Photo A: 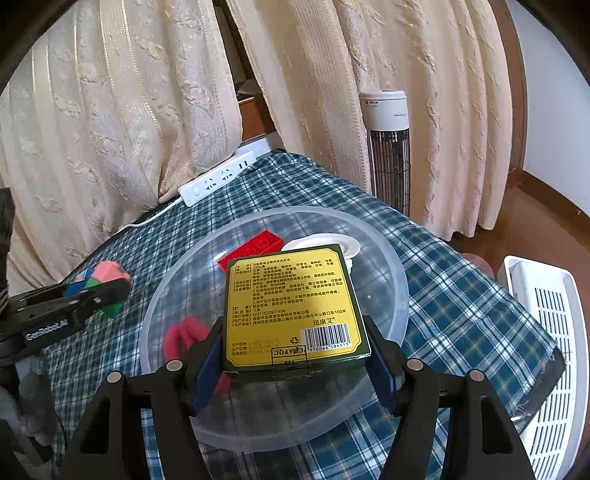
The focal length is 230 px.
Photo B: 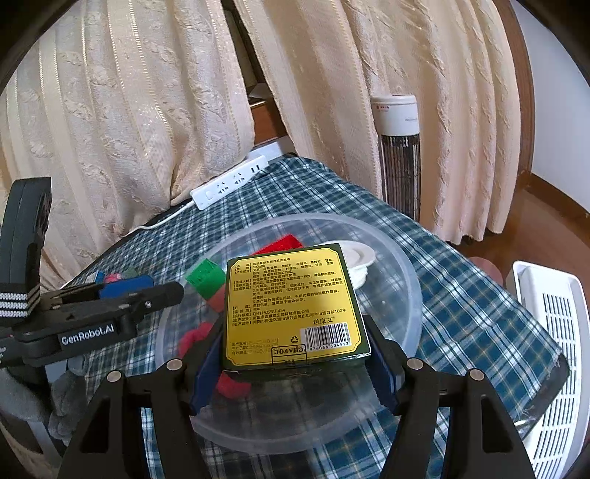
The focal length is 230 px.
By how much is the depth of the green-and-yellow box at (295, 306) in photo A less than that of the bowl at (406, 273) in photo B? 0.049 m
